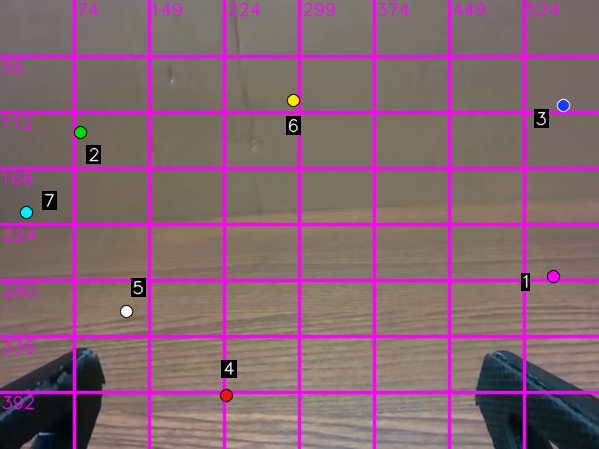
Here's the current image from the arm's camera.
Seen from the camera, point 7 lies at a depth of 67 centimetres.
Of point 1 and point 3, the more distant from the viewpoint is point 3.
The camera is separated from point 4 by 32 centimetres.
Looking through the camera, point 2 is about 60 centimetres away.
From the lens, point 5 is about 44 centimetres away.
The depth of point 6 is 57 centimetres.
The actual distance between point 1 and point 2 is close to 65 centimetres.
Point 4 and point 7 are 55 centimetres apart.
